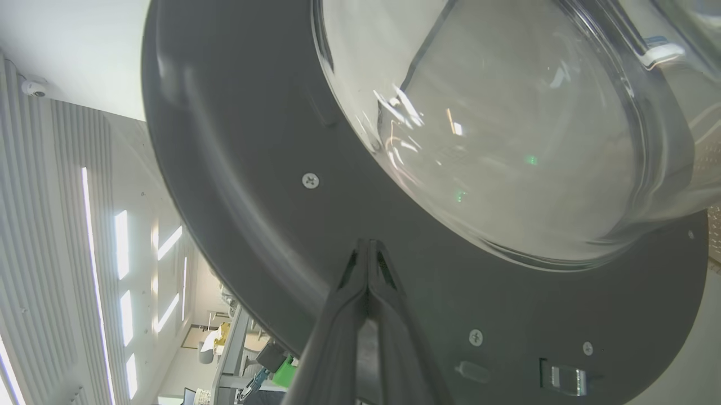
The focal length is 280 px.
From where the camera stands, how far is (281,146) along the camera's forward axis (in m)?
0.118

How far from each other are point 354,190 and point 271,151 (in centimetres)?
3.9

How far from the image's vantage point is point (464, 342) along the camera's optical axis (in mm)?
132

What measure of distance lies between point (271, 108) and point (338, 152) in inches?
1.38

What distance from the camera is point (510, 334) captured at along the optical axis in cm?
13.5

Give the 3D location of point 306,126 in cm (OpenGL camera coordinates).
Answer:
(-2.3, 4.3, -12.4)

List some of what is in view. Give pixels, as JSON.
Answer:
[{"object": "glass bowl", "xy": [506, 140]}, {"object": "door latch", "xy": [564, 377]}]

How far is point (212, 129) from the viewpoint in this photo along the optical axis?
0.114 metres

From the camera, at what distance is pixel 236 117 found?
11.7 cm

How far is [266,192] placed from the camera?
0.368 ft

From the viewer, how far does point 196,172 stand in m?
0.115

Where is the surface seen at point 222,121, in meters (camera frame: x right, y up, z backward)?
(-0.057, 0.042, -0.115)

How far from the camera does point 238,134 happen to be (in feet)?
0.373
